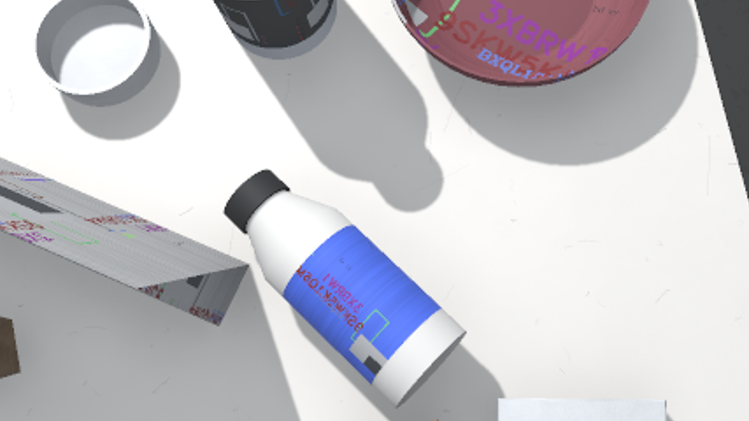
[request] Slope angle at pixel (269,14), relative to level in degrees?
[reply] 90
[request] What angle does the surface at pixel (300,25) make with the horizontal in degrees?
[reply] 90
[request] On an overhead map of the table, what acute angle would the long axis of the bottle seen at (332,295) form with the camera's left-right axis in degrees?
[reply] 44
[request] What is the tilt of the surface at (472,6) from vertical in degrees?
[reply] 90
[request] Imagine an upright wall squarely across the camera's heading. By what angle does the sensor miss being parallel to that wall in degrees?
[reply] 76
